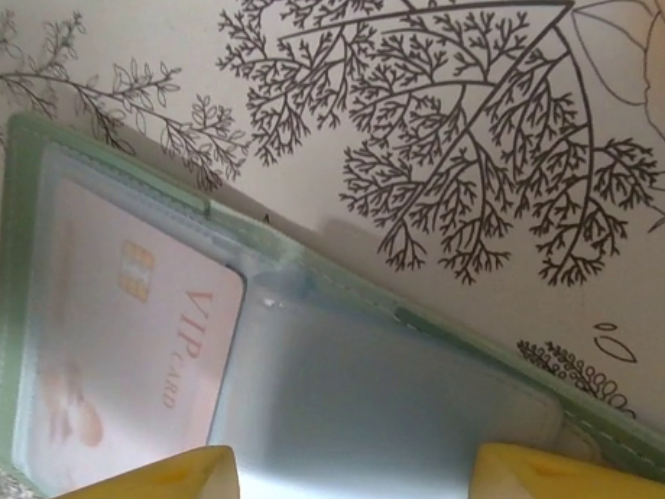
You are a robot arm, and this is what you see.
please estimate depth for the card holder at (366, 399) About 4 inches
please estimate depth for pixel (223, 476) About 3 inches
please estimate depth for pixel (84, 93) About 5 inches
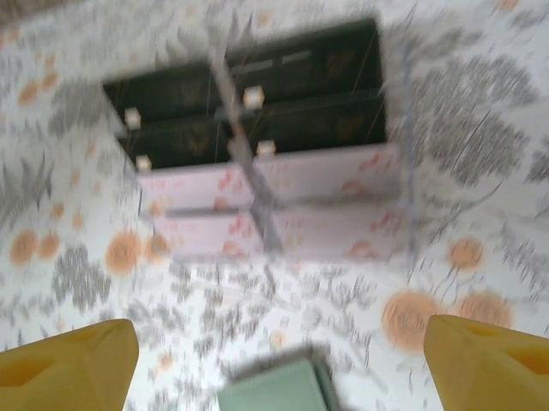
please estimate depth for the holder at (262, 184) About 9 inches
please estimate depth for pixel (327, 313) About 9 inches
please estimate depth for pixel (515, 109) About 9 inches
